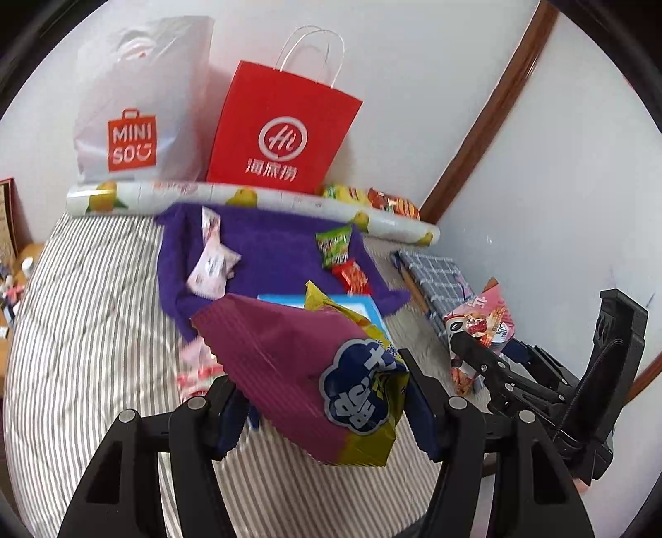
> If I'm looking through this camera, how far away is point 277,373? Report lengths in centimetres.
7.4cm
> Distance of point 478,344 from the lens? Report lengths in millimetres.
163mm
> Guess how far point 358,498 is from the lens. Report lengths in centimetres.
20.6cm
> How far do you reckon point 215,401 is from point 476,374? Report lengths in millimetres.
182mm
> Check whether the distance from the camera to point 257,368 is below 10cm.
yes
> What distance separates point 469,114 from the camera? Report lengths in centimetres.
55.6cm
